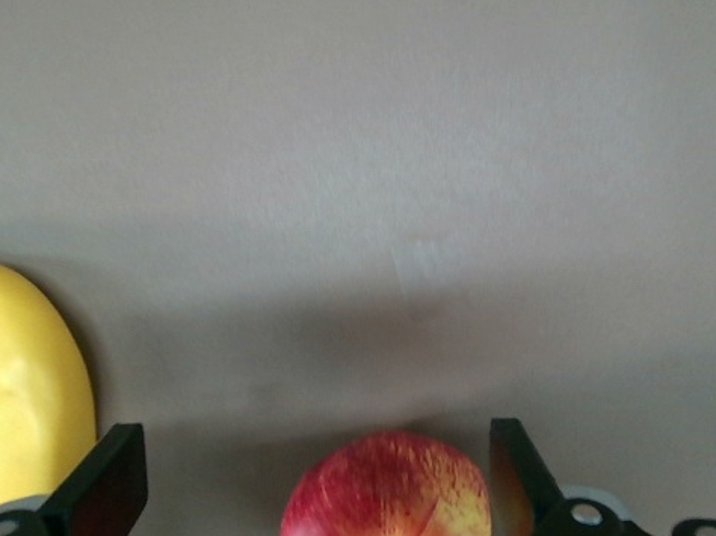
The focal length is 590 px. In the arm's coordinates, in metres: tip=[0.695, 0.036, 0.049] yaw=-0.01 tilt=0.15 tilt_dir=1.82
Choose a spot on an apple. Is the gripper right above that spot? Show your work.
Apple: pixel (391, 511)
Where the gripper would land: (337, 386)
Error right in the image ≈ 0.020 m
Error up in the image ≈ -0.024 m
Image right, in the arm's axes = (cos(yaw), sin(yaw)) = (cos(-0.01), sin(-0.01)) = (1.000, -0.010)
Image up, in the arm's axes = (-sin(yaw), cos(yaw)) = (0.010, 1.000)
Move = error right · image right + error up · image up = 0.020 · (1.000, -0.010) + (-0.024) · (0.010, 1.000) = (0.020, -0.024) m
Goal = tip + move = (0.695, 0.036) + (0.020, -0.024) = (0.715, 0.012) m
Length of the move = √(0.020² + (-0.024)²) = 0.031 m
Lined up (within 0.02 m)? 0.031 ≥ 0.02, so no
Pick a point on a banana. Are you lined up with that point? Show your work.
Banana: pixel (14, 388)
Where the gripper would land: (337, 386)
Error right in the image ≈ -0.108 m
Error up in the image ≈ 0.006 m
Image right, in the arm's axes = (cos(yaw), sin(yaw)) = (cos(-0.01), sin(-0.01)) = (1.000, -0.010)
Image up, in the arm's axes = (-sin(yaw), cos(yaw)) = (0.010, 1.000)
Move = error right · image right + error up · image up = -0.108 · (1.000, -0.010) + 0.006 · (0.010, 1.000) = (-0.108, 0.007) m
Goal = tip + move = (0.695, 0.036) + (-0.108, 0.007) = (0.587, 0.043) m
Length of the move = √((-0.108)² + 0.007²) = 0.108 m
Lined up (within 0.02 m)? 0.108 ≥ 0.02, so no
